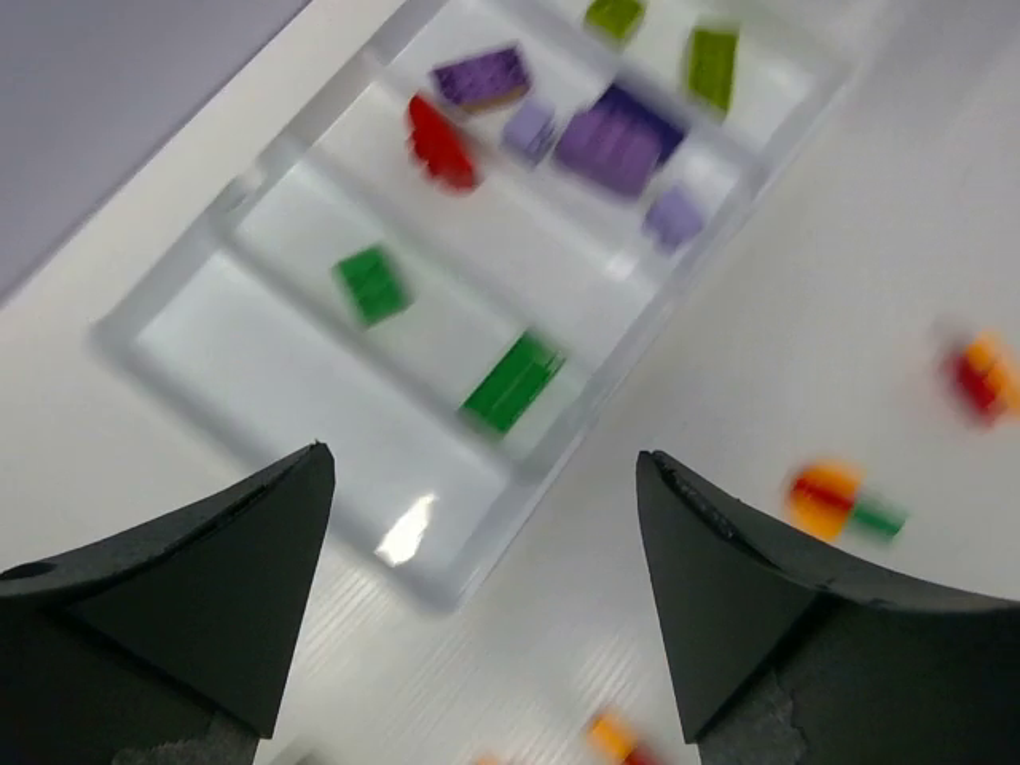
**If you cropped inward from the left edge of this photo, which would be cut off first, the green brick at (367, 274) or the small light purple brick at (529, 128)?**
the green brick

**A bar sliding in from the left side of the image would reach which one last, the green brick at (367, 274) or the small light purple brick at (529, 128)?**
the small light purple brick

